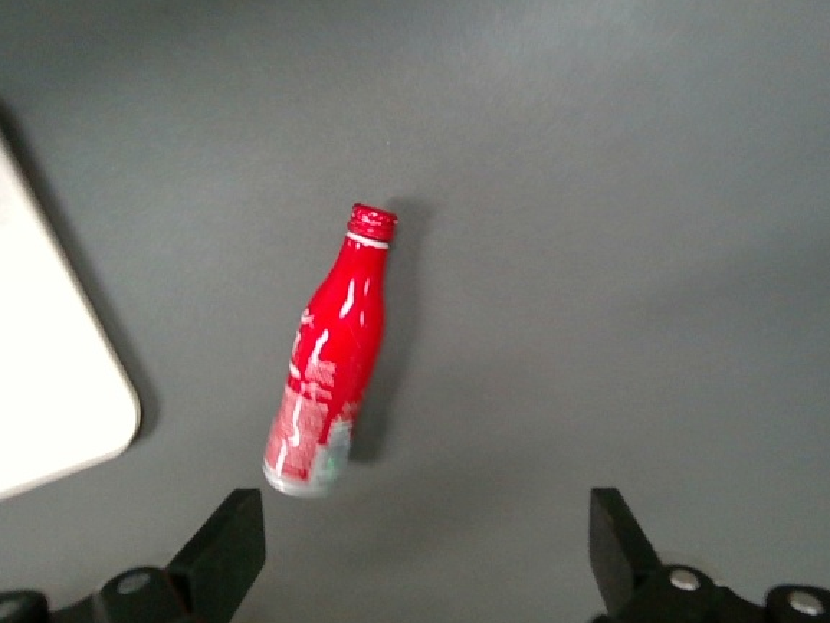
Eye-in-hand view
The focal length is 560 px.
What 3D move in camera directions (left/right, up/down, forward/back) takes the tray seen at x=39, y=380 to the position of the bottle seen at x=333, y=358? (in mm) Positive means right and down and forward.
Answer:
(+217, -21, -60)
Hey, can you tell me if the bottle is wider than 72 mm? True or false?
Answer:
False
